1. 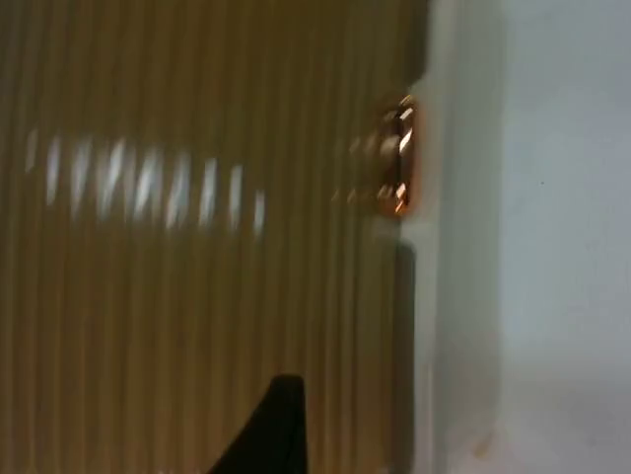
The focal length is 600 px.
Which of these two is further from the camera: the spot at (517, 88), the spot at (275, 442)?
the spot at (517, 88)
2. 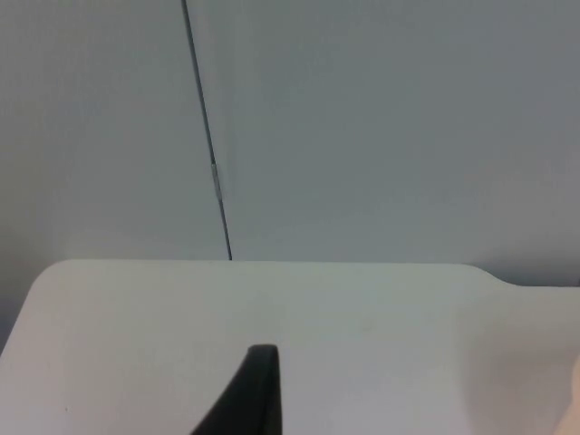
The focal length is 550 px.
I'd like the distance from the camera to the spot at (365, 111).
484 millimetres
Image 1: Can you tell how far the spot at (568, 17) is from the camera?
324 millimetres
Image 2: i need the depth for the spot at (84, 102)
490 millimetres
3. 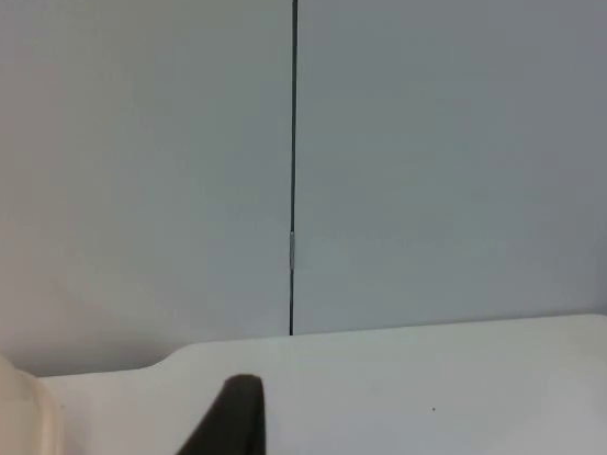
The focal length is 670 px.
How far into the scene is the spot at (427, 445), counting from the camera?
632 millimetres
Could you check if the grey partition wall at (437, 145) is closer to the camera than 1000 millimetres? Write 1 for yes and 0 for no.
1
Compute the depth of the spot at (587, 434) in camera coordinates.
649 millimetres
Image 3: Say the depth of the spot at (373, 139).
593 millimetres
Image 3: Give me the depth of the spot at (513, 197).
659 millimetres
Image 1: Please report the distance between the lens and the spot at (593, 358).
310 millimetres
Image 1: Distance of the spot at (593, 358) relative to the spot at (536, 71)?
156 millimetres
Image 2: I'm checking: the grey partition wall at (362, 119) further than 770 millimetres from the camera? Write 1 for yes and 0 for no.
0
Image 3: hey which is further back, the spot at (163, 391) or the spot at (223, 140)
the spot at (163, 391)
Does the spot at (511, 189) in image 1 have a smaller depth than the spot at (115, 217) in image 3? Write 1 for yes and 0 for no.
1
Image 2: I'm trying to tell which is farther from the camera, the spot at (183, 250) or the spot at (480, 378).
the spot at (183, 250)
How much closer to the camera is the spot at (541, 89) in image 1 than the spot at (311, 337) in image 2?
231 millimetres
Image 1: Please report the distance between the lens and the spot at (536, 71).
333 millimetres
